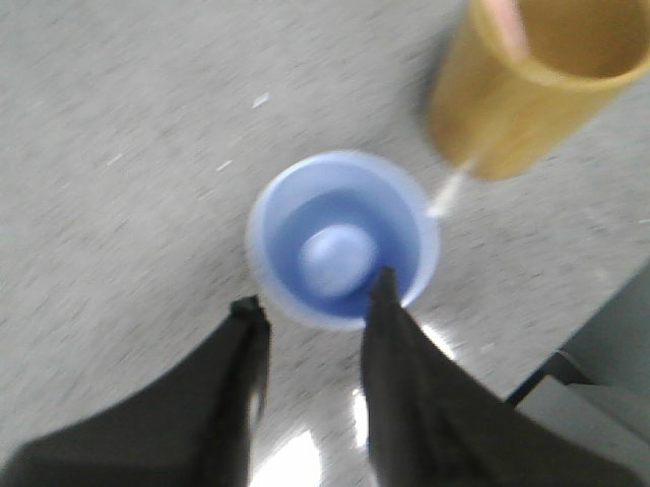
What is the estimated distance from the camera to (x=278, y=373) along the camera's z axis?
0.991 feet

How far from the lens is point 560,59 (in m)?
0.272

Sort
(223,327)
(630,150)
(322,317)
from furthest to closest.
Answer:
(630,150) → (322,317) → (223,327)

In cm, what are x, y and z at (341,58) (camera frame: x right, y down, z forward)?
(1.1, -11.3, 34.6)

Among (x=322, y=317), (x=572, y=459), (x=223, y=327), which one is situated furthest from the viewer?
(x=322, y=317)

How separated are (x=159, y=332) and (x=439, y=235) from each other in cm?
18.5

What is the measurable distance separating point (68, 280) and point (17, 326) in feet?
0.132

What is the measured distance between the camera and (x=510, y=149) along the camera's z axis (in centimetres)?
26.9

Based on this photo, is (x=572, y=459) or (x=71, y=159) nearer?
(x=572, y=459)

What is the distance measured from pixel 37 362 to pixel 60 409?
3.2cm

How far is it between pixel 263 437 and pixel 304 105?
21.2 centimetres

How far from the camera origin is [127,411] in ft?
0.227

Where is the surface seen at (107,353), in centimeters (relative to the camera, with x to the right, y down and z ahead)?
(-13.4, 8.1, 30.7)

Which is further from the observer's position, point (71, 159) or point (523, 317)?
point (71, 159)

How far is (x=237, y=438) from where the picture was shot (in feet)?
0.270

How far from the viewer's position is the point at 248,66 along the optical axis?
1.134 feet

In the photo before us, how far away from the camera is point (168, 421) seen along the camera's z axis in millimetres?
67

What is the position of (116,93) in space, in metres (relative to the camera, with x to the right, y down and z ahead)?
(-0.143, -0.087, 0.343)

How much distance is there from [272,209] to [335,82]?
152mm

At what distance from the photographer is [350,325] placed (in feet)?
0.675

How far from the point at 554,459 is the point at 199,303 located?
0.274m

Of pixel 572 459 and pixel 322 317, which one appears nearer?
pixel 572 459

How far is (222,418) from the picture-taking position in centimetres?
7.3
